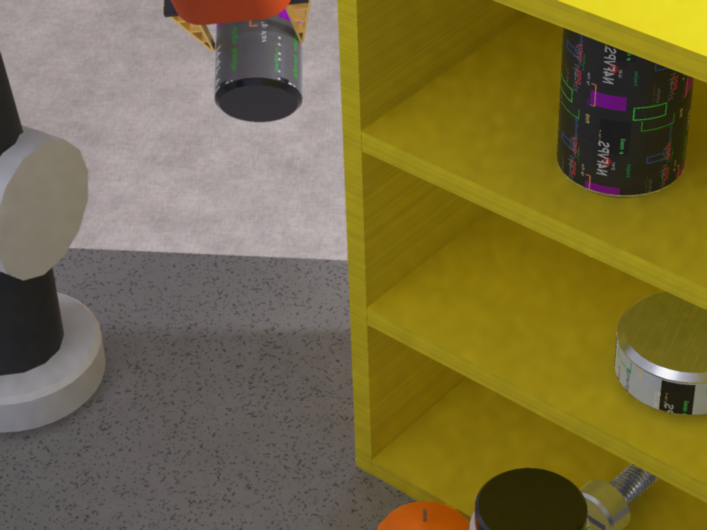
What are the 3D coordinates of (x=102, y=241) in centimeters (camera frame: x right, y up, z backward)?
(-35.0, 3.2, -250.2)

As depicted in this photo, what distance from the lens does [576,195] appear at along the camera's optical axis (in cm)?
102.7

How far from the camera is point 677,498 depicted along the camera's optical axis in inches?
48.04

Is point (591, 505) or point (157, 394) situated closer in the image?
point (591, 505)

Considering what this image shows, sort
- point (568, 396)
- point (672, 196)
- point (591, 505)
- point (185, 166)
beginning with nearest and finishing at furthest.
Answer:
point (672, 196), point (568, 396), point (591, 505), point (185, 166)

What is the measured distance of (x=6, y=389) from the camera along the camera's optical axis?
51.03 inches

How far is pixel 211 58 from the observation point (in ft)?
9.412

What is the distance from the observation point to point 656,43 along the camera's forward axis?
0.897 metres

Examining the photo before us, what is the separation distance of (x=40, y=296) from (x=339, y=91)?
1538mm

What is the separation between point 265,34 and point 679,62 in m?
0.651

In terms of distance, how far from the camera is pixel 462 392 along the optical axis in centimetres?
130.9

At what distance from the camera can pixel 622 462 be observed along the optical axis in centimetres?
124.8

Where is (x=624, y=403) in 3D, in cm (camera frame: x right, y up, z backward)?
(16.5, -8.4, -109.3)

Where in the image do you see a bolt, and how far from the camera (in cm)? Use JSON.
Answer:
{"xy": [615, 497], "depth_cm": 117.4}

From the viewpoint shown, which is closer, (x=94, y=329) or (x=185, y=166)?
(x=94, y=329)

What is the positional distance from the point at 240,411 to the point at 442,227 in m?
0.227

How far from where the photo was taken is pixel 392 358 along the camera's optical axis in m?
1.224

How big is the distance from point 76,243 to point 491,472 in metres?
1.356
